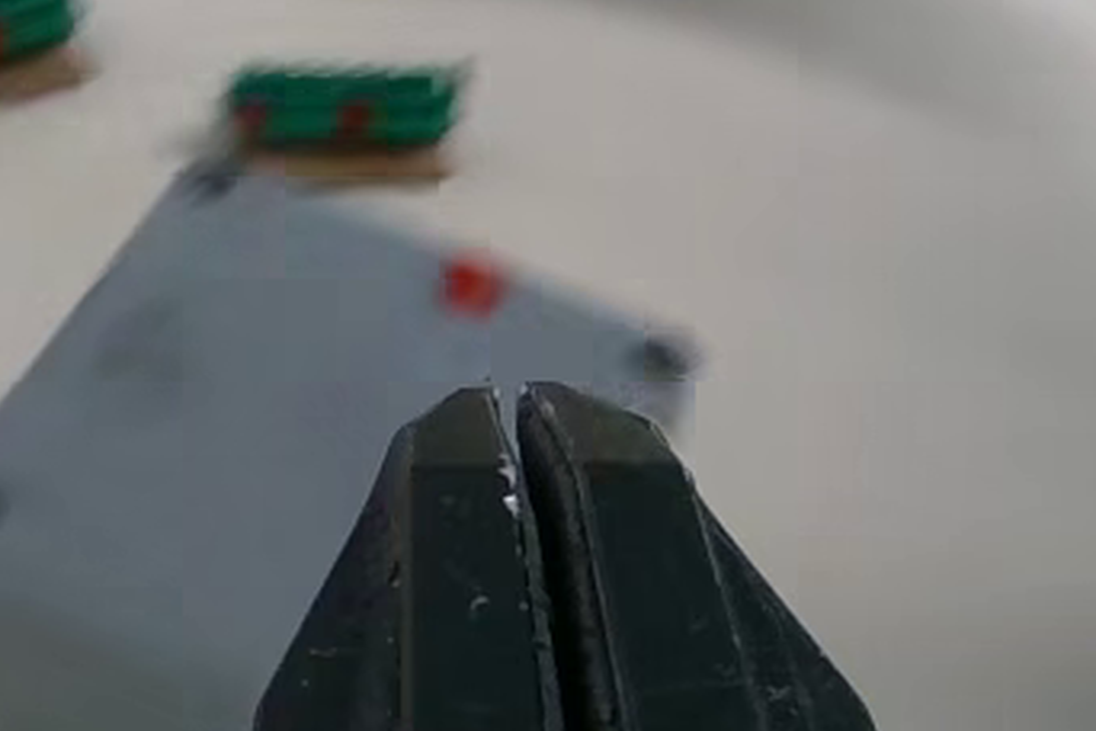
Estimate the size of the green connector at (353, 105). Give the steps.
Physical span ~ 4.5 cm
Edges: (229, 105), (453, 105)
Span in the image = 453 - 229 = 224 px
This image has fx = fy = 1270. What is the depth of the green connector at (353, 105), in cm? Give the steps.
Distance from the camera = focal length * physical span / span in the image = 1270 * 4.5 / 224 = 25.5 cm
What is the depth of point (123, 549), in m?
0.137
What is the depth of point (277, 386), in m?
0.155
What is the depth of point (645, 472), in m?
0.074
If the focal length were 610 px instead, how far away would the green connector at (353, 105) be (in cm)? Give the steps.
Distance from the camera = focal length * physical span / span in the image = 610 * 4.5 / 224 = 12.3 cm
